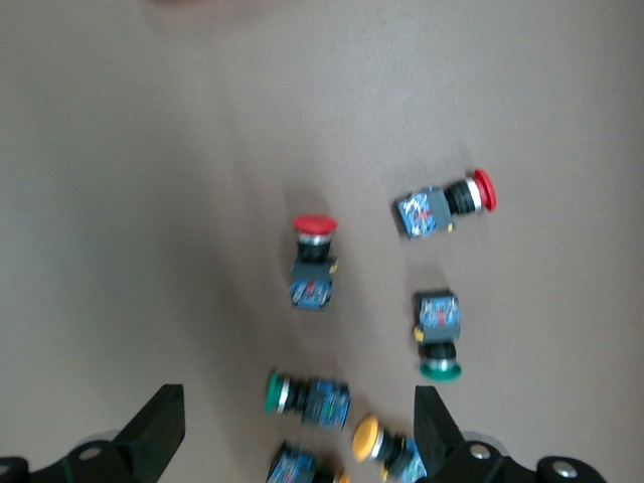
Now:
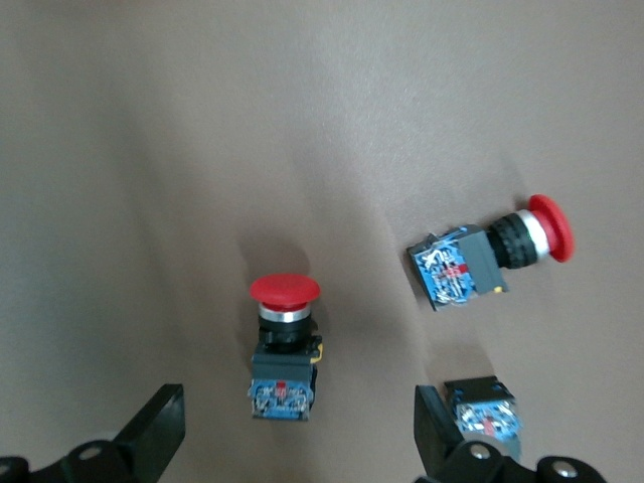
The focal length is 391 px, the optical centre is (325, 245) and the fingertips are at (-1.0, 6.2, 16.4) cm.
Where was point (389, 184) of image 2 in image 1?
[385, 158]
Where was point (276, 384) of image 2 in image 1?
[307, 283]
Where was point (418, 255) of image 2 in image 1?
[401, 204]
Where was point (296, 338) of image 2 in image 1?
[321, 255]
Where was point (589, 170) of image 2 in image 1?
[514, 154]
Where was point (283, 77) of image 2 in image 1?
[318, 85]
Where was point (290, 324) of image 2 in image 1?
[318, 245]
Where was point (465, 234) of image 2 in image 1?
[431, 192]
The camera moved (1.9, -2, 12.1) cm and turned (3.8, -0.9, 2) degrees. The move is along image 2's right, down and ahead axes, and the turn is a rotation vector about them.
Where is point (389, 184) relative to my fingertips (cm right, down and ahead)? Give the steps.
Match in image 1: (385, 158)
Lens distortion: small
Without the rotation = (385, 158) rotated by (-3.8, 0.9, -2) degrees = (388, 183)
Disparity in x = 388 - 389 = -1 px, too small to triangulate
Depth ≈ 22.3 cm
Right of the camera = (x - centre x) * depth / focal length = (389 - 325) * 22.3 / 391 = 3.7 cm
Down from the camera = (y - centre y) * depth / focal length = (184 - 245) * 22.3 / 391 = -3.5 cm
Offset = (right, down, depth) - fingertips = (3.7, -3.5, 22.3) - (-1.0, 6.2, 16.4) = (4.7, -9.7, 5.9) cm
Between the fingers? no
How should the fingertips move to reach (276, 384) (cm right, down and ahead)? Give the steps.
Match in image 1: (307, 283)
Lens distortion: small
Without the rotation = (307, 283) rotated by (-3.8, 0.9, -2) degrees = (315, 310)
Disparity in y = 310 - 384 = -74 px
Pixels from centre = 310 - 245 = 65 px
Depth = (focal length * move down - pixels from centre * move ahead) / disparity = (391 * (-2) - 65 * 12.1) / (-74) = (-782 - 786.5) / (-74) = -1568.5 / (-74) = 21.2 cm
Right of the camera = (x - centre x) * depth / focal length = (276 - 325) * 21.2 / 391 = -2.7 cm
Down from the camera = (y - centre y) * depth / focal length = (384 - 245) * 21.2 / 391 = 7.5 cm
Offset = (right, down, depth) - fingertips = (-2.7, 7.5, 21.2) - (-1.0, 6.2, 16.4) = (-1.7, 1.3, 4.8) cm
Between the fingers? no
